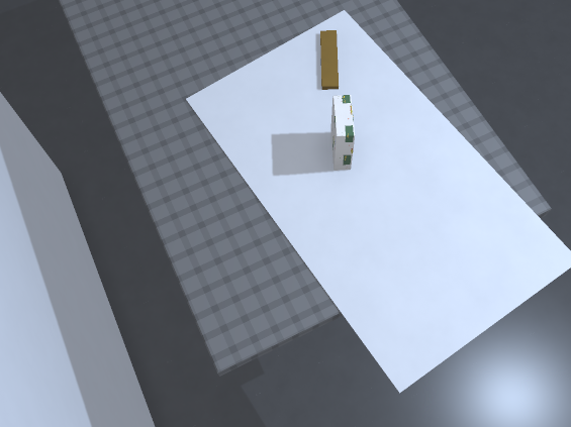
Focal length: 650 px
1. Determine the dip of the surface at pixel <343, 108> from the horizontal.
approximately 0°
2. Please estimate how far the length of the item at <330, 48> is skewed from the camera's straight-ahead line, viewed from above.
approximately 4°
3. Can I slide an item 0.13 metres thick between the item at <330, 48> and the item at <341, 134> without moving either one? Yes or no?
no
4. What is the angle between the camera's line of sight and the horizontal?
approximately 66°
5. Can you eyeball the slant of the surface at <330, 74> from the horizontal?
approximately 0°
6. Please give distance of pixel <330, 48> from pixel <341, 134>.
approximately 0.23 metres
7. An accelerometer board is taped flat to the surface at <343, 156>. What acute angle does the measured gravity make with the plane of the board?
approximately 0°
